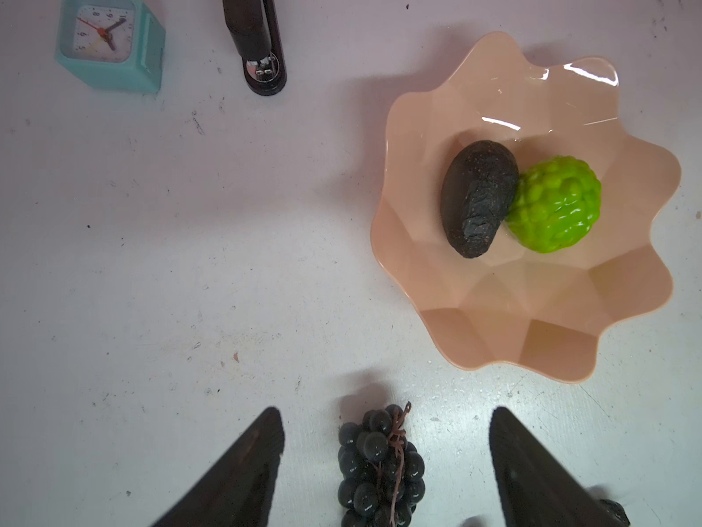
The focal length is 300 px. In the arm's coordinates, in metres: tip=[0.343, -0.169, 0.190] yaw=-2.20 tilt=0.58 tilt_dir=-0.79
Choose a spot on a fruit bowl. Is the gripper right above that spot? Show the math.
Fruit bowl: at (524, 308)
Going straight down, the gripper lands at: (361, 340)
Error right in the image ≈ 0.147 m
Error up in the image ≈ 0.028 m
Image right, in the arm's axes = (cos(yaw), sin(yaw)) = (cos(-2.20), sin(-2.20)) = (-0.589, -0.808)
Image up, in the arm's axes = (-sin(yaw), cos(yaw)) = (0.808, -0.589)
Move = error right · image right + error up · image up = 0.147 · (-0.589, -0.808) + 0.028 · (0.808, -0.589) = (-0.064, -0.135) m
Goal = tip + move = (0.343, -0.169) + (-0.064, -0.135) = (0.279, -0.304) m
Distance to move = √((-0.064)² + (-0.135)²) = 0.149 m
Lined up (within 0.02 m)? 0.149 ≥ 0.02, so no
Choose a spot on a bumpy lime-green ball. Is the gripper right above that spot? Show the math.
Bumpy lime-green ball: at (554, 213)
Going straight down, the gripper lands at: (361, 340)
Error right in the image ≈ 0.143 m
Error up in the image ≈ 0.096 m
Image right, in the arm's axes = (cos(yaw), sin(yaw)) = (cos(-2.20), sin(-2.20)) = (-0.589, -0.808)
Image up, in the arm's axes = (-sin(yaw), cos(yaw)) = (0.808, -0.589)
Move = error right · image right + error up · image up = 0.143 · (-0.589, -0.808) + 0.096 · (0.808, -0.589) = (-0.007, -0.172) m
Goal = tip + move = (0.343, -0.169) + (-0.007, -0.172) = (0.336, -0.341) m
Distance to move = √((-0.007)² + (-0.172)²) = 0.172 m
Lined up (within 0.02 m)? 0.172 ≥ 0.02, so no
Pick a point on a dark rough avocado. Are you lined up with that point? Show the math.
Dark rough avocado: at (481, 178)
Going straight down, the gripper lands at: (361, 340)
Error right in the image ≈ 0.089 m
Error up in the image ≈ 0.123 m
Image right, in the arm's axes = (cos(yaw), sin(yaw)) = (cos(-2.20), sin(-2.20)) = (-0.589, -0.808)
Image up, in the arm's axes = (-sin(yaw), cos(yaw)) = (0.808, -0.589)
Move = error right · image right + error up · image up = 0.089 · (-0.589, -0.808) + 0.123 · (0.808, -0.589) = (0.047, -0.144) m
Goal = tip + move = (0.343, -0.169) + (0.047, -0.144) = (0.390, -0.313) m
Distance to move = √(0.047² + (-0.144)²) = 0.151 m
Lined up (within 0.02 m)? 0.151 ≥ 0.02, so no
